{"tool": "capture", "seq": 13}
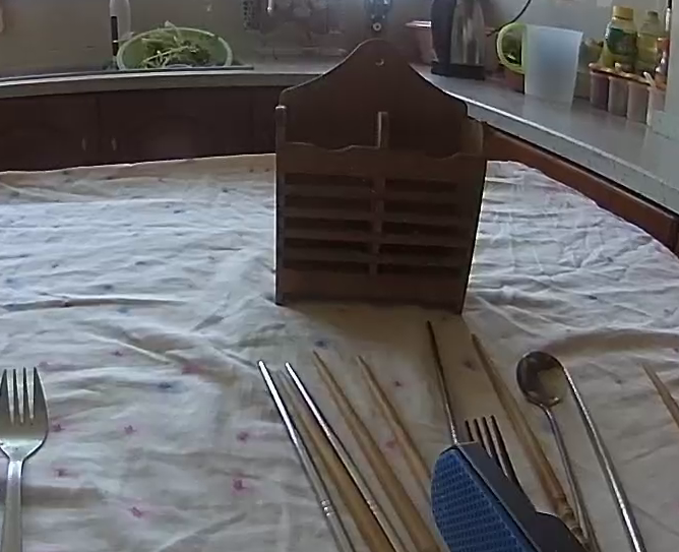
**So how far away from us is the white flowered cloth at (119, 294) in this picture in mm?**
436 mm

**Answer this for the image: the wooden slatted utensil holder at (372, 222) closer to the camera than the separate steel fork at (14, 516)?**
No

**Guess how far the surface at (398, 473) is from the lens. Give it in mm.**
296 mm

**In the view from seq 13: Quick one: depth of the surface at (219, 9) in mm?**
1764 mm

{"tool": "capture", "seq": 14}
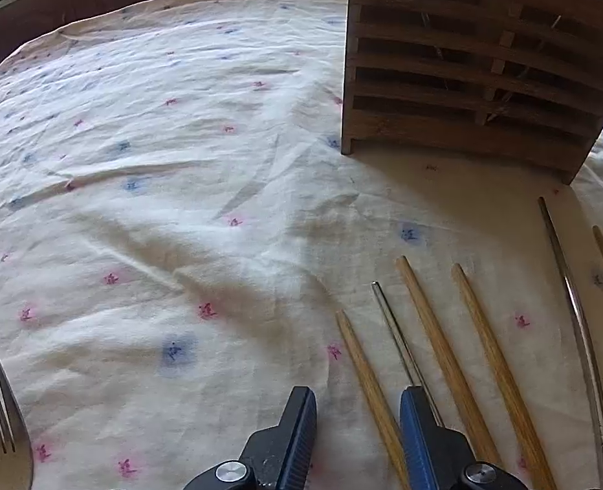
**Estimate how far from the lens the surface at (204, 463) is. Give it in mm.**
109 mm

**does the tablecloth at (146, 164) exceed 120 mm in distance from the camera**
Yes

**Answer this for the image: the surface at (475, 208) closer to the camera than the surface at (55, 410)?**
No

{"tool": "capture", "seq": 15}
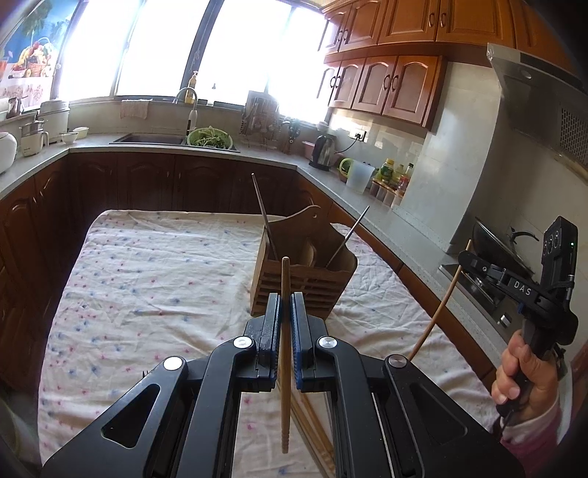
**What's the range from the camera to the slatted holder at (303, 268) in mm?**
325 mm

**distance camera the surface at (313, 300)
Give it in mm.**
364 mm

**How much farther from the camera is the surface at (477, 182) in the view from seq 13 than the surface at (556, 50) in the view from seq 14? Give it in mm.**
282 mm

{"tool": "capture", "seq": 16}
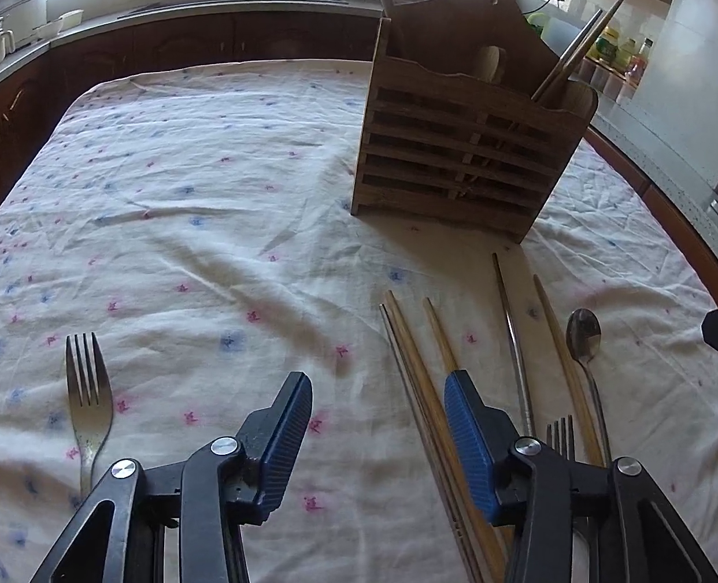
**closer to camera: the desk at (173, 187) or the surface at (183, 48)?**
The desk at (173, 187)

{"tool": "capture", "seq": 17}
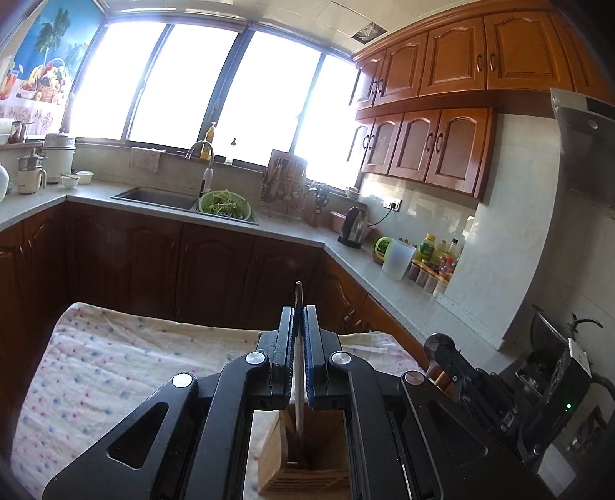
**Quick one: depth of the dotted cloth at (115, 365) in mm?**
268 mm

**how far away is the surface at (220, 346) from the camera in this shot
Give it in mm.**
400 mm

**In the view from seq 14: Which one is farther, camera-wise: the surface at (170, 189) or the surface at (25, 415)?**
The surface at (170, 189)

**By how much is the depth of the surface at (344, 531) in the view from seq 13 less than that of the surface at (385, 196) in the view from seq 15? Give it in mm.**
872 mm

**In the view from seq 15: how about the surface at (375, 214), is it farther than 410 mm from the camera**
Yes

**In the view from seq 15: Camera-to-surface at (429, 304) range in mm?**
539 mm

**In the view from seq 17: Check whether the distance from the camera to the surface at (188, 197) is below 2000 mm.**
Yes

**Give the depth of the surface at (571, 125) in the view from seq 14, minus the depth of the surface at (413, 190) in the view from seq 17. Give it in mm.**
-1221 mm

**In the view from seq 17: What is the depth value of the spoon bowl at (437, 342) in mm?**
186 mm

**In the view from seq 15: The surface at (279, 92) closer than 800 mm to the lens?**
No

